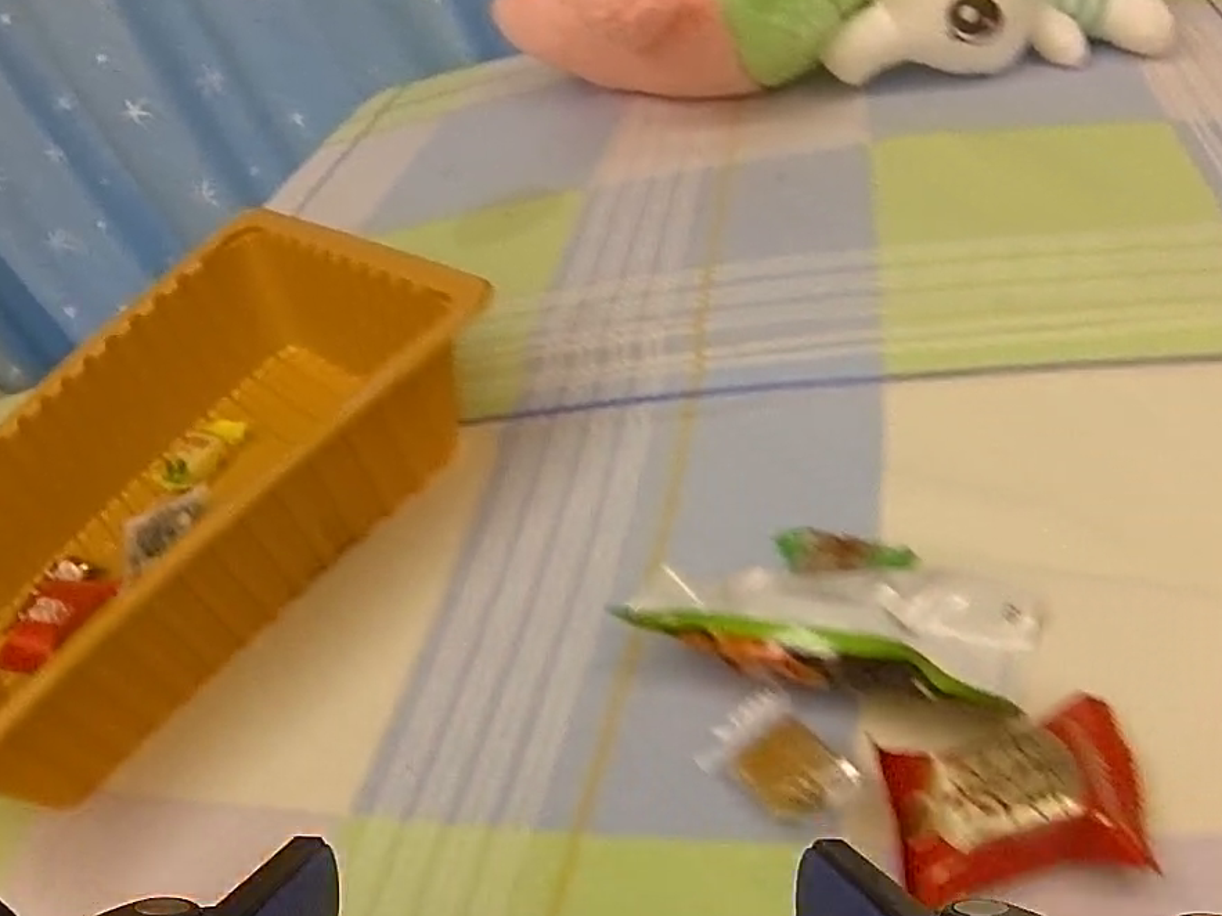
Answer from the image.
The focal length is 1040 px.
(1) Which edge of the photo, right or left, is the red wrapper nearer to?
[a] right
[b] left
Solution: [a]
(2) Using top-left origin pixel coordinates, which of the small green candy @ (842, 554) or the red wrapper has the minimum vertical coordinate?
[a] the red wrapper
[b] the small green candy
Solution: [b]
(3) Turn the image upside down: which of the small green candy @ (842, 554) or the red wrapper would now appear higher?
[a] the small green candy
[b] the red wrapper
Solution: [b]
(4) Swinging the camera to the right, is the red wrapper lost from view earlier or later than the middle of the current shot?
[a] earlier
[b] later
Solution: [b]
